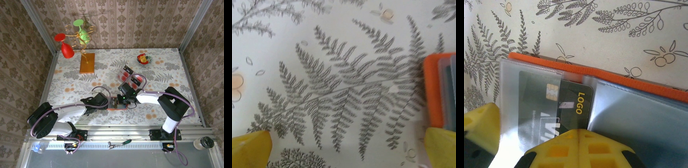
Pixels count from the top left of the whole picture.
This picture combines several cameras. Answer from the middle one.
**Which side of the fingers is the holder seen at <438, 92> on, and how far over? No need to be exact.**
6 cm to the right.

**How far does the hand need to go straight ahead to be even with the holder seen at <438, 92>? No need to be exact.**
2 cm.

